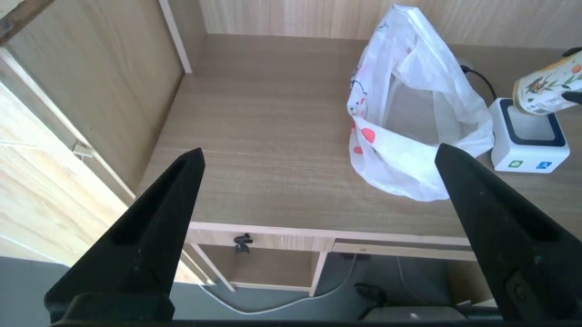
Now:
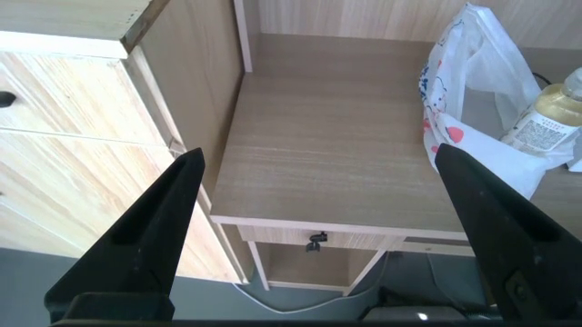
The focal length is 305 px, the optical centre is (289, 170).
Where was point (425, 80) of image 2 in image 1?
[355, 79]
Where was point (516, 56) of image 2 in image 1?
[447, 55]
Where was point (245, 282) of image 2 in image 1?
[210, 283]
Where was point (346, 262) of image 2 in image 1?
[309, 263]
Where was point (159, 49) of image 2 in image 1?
[41, 51]
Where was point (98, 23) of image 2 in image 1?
out of view
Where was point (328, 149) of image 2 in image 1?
[257, 150]
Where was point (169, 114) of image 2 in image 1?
[65, 117]
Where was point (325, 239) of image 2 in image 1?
[250, 240]
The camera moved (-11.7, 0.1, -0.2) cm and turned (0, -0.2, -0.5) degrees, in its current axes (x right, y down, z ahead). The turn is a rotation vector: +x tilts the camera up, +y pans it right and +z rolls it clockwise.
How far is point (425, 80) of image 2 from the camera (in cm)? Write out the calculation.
Match in image 1: (355, 79)
Lens distortion: small
Corrected for the turn = (355, 79) rotated by (0, 0.2, 0.5) degrees = (357, 80)
Shift in x = 357 − 425 = -68 px
Pixels from centre = 357 − 289 = 68 px
Depth = (focal length × move right − pixels from centre × move ahead) ÷ shift = (305 × (-11.7) − 68 × (-0.2)) ÷ (-68) = (-3568.5 − (-13.6)) ÷ (-68) = -3554.9 ÷ (-68) = 52.3 cm
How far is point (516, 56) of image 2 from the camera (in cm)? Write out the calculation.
Match in image 1: (447, 55)
Lens distortion: small
Corrected for the turn = (447, 55) rotated by (0, 0.2, 0.5) degrees = (449, 56)
Shift in x = 449 − 516 = -67 px
Pixels from centre = 449 − 289 = 160 px
Depth = (focal length × move right − pixels from centre × move ahead) ÷ shift = (305 × (-11.7) − 160 × (-0.2)) ÷ (-67) = (-3568.5 − (-32)) ÷ (-67) = -3536.5 ÷ (-67) = 52.8 cm
